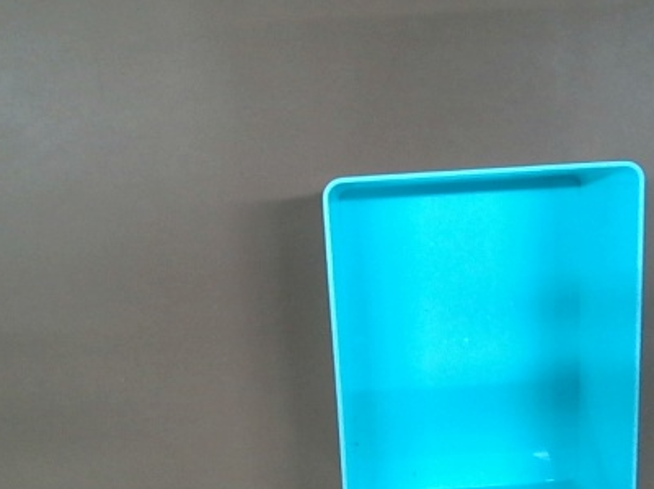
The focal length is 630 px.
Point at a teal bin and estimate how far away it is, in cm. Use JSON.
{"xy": [485, 286], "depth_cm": 58.8}
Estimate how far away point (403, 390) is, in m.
0.605
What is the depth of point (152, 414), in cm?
60.5
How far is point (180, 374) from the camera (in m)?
0.598
